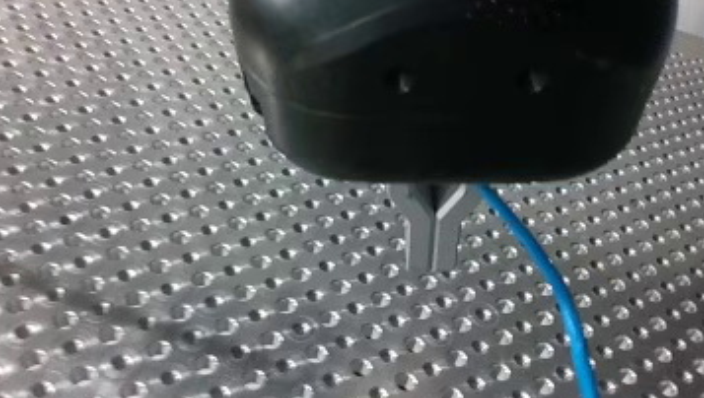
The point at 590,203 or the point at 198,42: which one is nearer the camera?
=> point at 590,203
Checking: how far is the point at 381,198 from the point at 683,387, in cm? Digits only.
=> 17.9
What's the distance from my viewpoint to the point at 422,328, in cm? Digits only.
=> 27.6
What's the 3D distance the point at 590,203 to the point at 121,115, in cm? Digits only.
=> 28.5
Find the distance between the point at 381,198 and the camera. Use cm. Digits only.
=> 34.0
